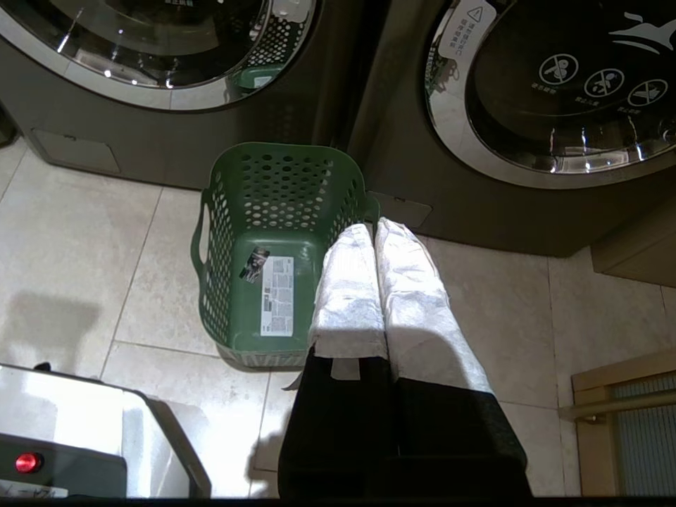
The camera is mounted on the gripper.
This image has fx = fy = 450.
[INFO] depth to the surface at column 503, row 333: 1106 mm
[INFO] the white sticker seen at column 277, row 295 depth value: 1049 mm
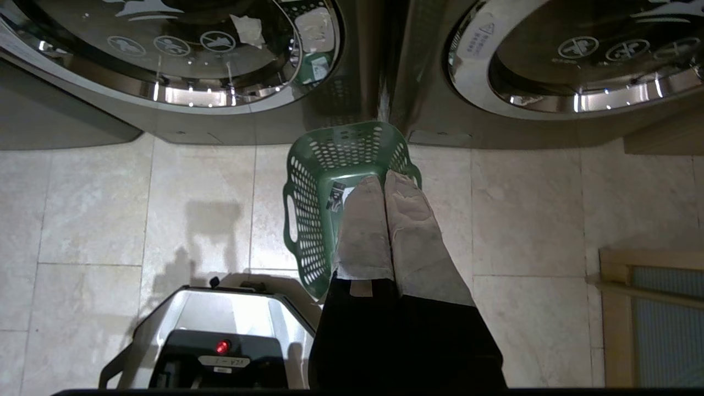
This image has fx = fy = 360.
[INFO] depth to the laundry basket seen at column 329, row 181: 1099 mm
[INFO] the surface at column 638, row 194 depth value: 1062 mm
